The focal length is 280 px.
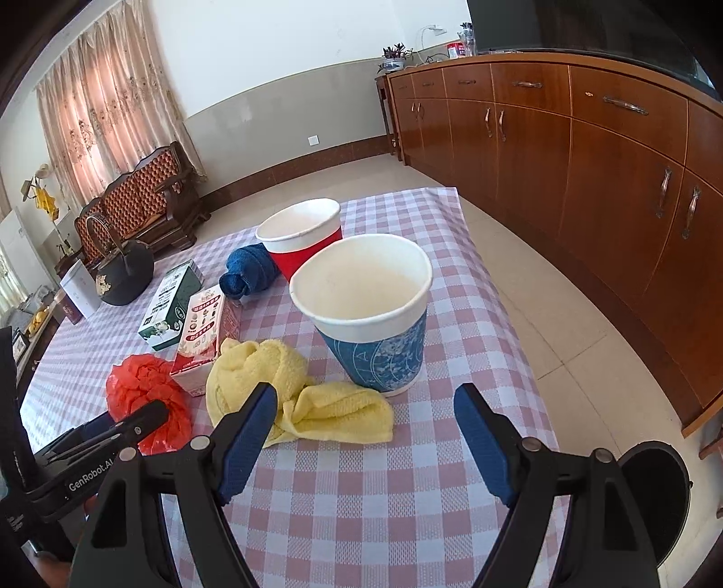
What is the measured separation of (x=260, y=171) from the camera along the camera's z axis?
2168 millimetres

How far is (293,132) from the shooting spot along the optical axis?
79.10 inches

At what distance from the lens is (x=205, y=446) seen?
67mm

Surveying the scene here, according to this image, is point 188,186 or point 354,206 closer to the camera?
point 354,206

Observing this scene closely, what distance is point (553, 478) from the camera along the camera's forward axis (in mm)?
53

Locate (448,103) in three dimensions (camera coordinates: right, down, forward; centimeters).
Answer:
(40.8, -101.4, 103.1)

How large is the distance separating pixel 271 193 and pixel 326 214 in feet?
7.355

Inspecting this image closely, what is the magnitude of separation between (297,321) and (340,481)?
145 mm

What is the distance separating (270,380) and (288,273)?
0.348 feet

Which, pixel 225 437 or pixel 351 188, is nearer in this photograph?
pixel 225 437

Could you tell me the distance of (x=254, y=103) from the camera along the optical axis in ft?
5.674

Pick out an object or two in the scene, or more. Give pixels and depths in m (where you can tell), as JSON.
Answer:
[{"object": "blue paper cup", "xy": [375, 317]}, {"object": "black bin", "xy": [655, 493]}, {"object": "yellow cloth", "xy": [289, 389], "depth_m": 0.151}]

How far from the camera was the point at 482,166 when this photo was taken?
1.038 m

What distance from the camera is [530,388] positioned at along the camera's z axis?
170 mm

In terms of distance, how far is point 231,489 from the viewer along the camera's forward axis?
6.3 centimetres

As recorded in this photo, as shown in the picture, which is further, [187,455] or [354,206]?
[354,206]

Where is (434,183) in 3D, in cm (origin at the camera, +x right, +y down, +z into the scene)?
(43.6, -78.9, 155.1)

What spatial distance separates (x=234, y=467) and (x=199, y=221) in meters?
2.554
